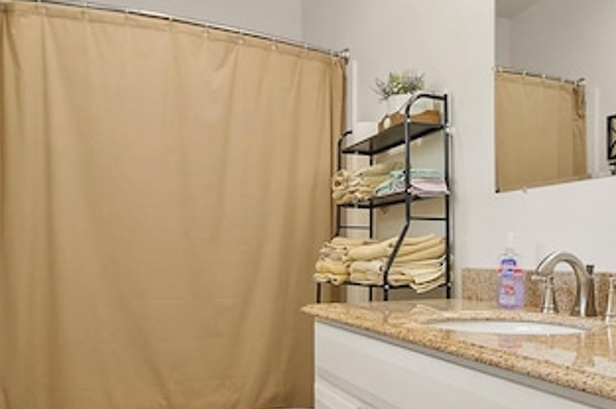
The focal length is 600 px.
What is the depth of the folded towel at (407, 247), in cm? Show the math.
Edge pixels: (348, 253), (444, 245)
Physical span ≈ 31.4 cm
Span in pixels = sqrt((444 - 348)^2 + (253 - 245)^2) = 96 px
Distance = focal length * physical span / span in pixels = 600 * 31.4 / 96 = 196.2 cm
